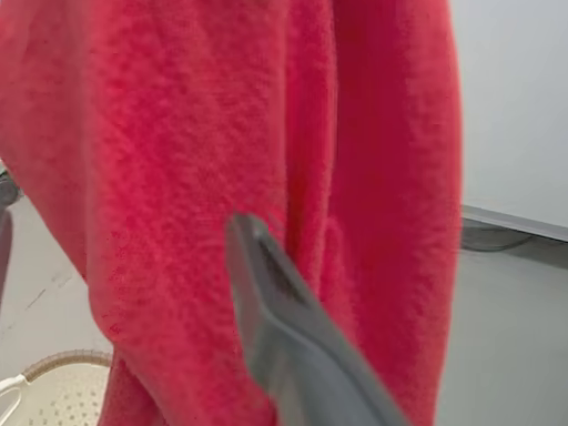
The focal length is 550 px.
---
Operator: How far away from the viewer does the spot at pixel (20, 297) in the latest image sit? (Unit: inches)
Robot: 26.6
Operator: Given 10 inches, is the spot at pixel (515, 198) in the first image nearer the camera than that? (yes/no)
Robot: no
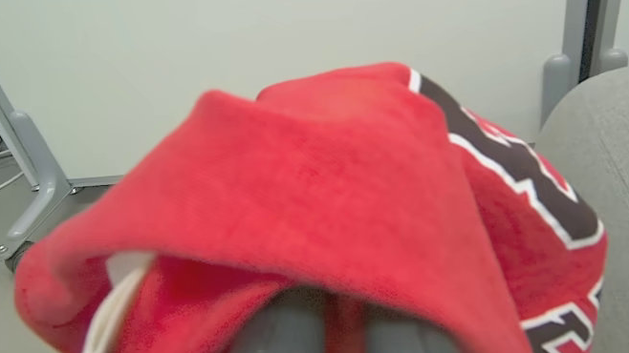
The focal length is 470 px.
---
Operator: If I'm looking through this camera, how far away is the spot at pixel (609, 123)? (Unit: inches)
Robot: 14.3
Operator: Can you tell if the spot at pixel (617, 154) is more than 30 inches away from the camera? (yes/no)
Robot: no
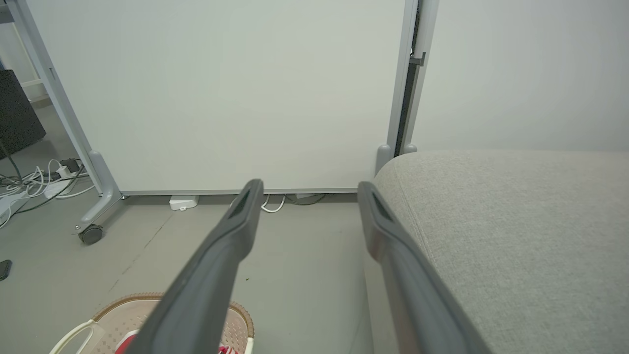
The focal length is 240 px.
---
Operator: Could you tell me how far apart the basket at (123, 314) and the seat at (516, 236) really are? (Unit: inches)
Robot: 24.3
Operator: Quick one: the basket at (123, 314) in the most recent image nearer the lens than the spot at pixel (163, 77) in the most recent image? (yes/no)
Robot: yes
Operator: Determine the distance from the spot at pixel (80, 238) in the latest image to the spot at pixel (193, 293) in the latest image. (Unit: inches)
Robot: 38.1
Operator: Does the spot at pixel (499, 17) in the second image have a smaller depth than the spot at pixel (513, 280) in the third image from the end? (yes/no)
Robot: yes
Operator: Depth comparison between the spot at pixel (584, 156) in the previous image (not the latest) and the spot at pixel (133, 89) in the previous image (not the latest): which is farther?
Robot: spot at pixel (133, 89) in the previous image (not the latest)
